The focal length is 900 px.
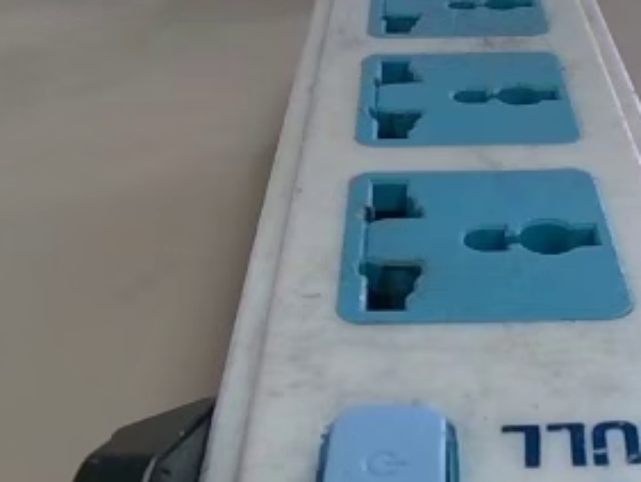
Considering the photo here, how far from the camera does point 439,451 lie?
7.7 cm

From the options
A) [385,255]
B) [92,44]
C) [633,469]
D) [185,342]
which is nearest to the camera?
[633,469]

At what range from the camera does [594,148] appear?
0.13 meters

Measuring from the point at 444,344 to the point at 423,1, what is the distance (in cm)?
11.0

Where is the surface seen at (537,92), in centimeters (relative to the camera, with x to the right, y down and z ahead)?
(3.6, -2.5, 15.2)

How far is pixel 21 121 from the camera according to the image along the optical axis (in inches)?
8.64

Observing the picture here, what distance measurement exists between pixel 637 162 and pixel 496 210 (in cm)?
2.6

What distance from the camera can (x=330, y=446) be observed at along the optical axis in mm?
78

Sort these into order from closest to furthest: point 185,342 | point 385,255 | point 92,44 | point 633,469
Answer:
point 633,469 → point 385,255 → point 185,342 → point 92,44

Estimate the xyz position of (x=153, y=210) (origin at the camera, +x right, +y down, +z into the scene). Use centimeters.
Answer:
(-3.3, -0.6, 18.5)

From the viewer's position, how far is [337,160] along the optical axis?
134 millimetres

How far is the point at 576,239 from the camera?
115mm

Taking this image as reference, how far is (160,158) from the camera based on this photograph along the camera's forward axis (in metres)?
0.20

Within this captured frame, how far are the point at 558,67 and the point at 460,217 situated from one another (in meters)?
0.05

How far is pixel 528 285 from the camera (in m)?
0.10

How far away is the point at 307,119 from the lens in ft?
0.49

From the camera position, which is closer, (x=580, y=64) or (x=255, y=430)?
(x=255, y=430)

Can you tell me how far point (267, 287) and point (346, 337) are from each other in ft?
0.06

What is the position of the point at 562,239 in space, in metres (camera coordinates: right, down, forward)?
(0.031, 0.000, 0.115)

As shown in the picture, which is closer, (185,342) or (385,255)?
(385,255)

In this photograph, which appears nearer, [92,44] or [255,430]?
[255,430]
